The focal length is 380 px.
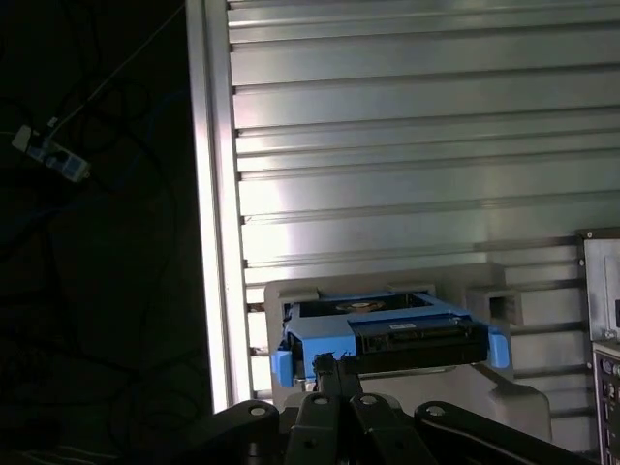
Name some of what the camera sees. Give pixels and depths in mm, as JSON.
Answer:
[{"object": "ribbed tabletop", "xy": [407, 145], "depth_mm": 351}]

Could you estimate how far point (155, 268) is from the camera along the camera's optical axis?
45.96 inches

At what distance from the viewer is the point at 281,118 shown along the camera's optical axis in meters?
0.35

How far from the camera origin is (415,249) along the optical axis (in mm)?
349

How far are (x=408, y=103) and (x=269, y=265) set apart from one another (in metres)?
0.20

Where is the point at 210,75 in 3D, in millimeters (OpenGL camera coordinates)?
(-91, 148, -348)

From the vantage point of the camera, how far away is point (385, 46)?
0.35 meters

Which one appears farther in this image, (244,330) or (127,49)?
(127,49)

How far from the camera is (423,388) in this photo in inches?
12.60

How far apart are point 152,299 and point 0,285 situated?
0.45 m

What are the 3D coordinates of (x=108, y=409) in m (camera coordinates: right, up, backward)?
(-0.617, -0.529, -1.164)

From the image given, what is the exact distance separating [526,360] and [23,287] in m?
1.33

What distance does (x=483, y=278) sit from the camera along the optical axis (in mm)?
346

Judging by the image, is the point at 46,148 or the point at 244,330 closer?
the point at 244,330

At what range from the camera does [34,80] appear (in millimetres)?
1155

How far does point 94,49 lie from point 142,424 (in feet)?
3.82

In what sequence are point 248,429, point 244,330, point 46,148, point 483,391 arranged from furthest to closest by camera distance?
point 46,148, point 244,330, point 483,391, point 248,429

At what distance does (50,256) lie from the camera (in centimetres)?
115.0
